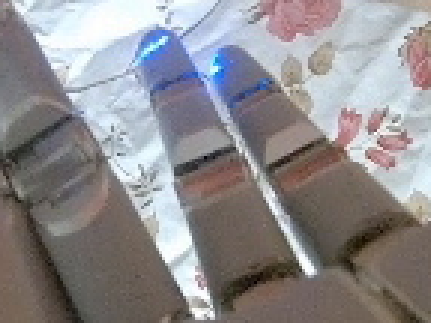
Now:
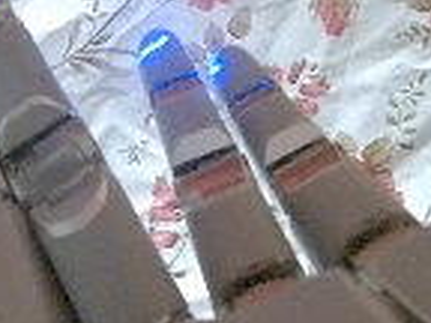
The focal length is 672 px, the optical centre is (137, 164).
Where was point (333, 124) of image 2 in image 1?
[410, 182]
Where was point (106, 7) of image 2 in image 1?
[179, 21]
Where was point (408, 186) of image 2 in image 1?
out of view
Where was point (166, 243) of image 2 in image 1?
hidden
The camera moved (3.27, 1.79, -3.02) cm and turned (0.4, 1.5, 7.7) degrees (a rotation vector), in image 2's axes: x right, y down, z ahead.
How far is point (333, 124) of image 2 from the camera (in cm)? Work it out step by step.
Match in image 1: (410, 182)
Lens distortion: small
Without the rotation = (410, 182) rotated by (-0.4, -1.5, -7.7) degrees = (390, 151)
Parallax in x = 390 - 333 = 57 px
Pixels from centre = 390 - 137 = 253 px
Depth = (focal length × move right - pixels from centre × move ahead) / parallax = (672 × 3.27 - 253 × (-3.02)) / 57 = (2197.44 - (-764.06)) / 57 = 2961.5 / 57 = 52.0 cm
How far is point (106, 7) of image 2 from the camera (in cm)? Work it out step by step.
Match in image 1: (179, 21)
Lens distortion: small, but non-square pixels can throw off triangulation
Depth by eye ≈ 56.4 cm
